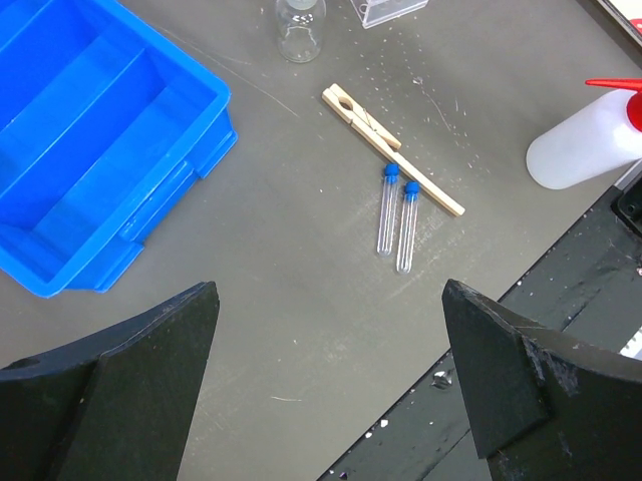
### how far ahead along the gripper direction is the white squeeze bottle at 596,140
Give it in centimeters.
About 18.4 cm.

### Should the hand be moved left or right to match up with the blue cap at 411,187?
Right.

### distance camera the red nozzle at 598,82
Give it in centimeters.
About 27.0 cm.

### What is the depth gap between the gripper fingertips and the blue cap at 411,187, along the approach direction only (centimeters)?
About 19.9 cm.

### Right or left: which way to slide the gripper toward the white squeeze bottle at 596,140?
Right.

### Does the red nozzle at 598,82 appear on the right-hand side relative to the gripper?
Yep.

